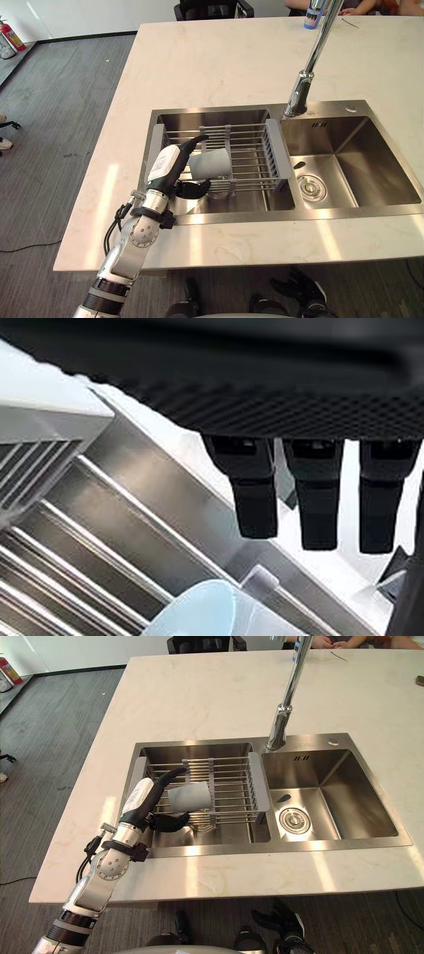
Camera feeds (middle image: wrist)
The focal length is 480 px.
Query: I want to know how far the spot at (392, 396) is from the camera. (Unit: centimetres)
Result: 6.1 centimetres
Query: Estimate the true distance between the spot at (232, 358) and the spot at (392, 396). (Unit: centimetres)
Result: 2.1 centimetres
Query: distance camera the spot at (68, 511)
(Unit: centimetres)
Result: 33.2 centimetres
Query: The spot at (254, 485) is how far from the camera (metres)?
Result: 0.149 metres
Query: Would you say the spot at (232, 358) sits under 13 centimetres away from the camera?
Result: yes
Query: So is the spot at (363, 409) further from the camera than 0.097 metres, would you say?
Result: no
